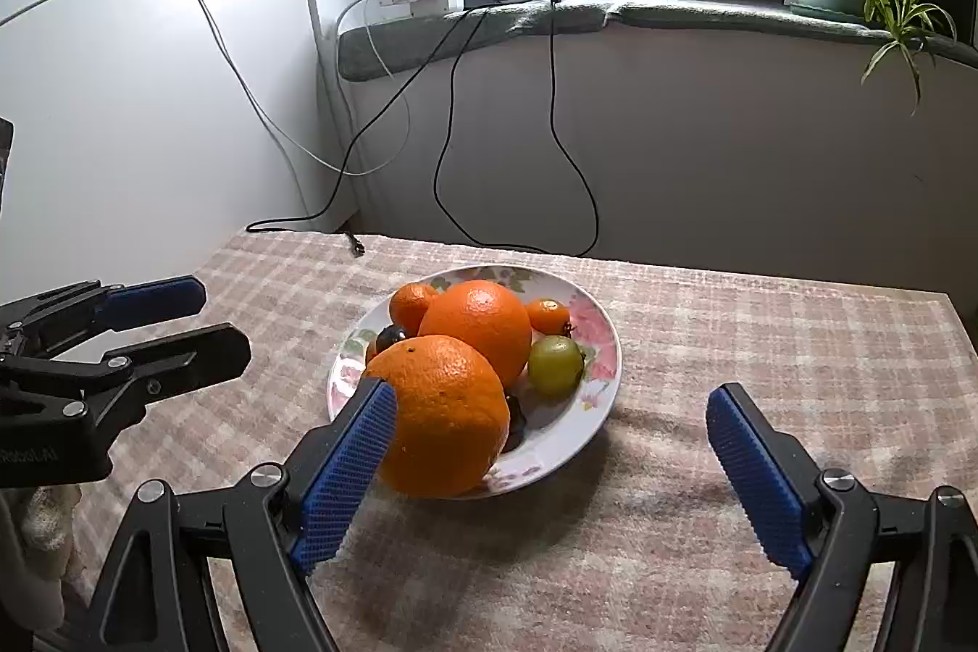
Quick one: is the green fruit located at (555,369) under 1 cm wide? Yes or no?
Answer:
no
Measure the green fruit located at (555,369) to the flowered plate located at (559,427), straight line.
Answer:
Roughly 3.4 cm in a straight line.
